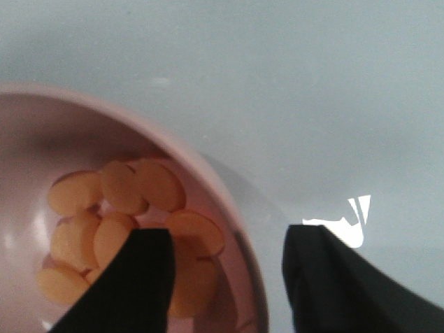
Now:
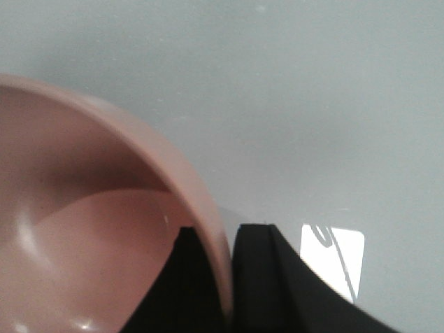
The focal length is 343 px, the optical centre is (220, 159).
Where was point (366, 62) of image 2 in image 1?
[388, 14]
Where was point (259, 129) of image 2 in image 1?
[236, 116]
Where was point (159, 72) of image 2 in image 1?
[94, 38]
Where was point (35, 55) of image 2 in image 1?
out of view
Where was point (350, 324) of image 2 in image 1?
on the gripper
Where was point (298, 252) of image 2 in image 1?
hidden
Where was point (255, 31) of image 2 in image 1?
out of view
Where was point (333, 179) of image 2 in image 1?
[336, 181]
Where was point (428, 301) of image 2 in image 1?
out of view
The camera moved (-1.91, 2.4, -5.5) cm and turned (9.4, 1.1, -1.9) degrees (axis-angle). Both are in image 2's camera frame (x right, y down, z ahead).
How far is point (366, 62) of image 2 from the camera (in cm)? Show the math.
In image 1: (388, 14)
Lens distortion: small
With the camera's turn undone = (388, 14) rotated by (-9.4, -1.1, 1.9) degrees = (375, 83)
Disparity in y = 83 - 62 = 21 px
Pixels from centre = 83 - 159 = -76 px
Depth = (focal length * move down - pixels from centre * move ahead) / disparity = (343 * 2.4 - (-76) * (-5.5)) / 21 = (823.2 - 418) / 21 = 405.2 / 21 = 19.3 cm
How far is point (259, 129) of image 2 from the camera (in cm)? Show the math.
In image 1: (236, 116)
Lens distortion: small
With the camera's turn undone = (236, 116) rotated by (-9.4, -1.1, 1.9) degrees = (230, 173)
Disparity in y = 173 - 129 = 44 px
Pixels from centre = 173 - 159 = 14 px
Depth = (focal length * move down - pixels from centre * move ahead) / disparity = (343 * 2.4 - 14 * (-5.5)) / 44 = (823.2 - (-77)) / 44 = 900.2 / 44 = 20.5 cm
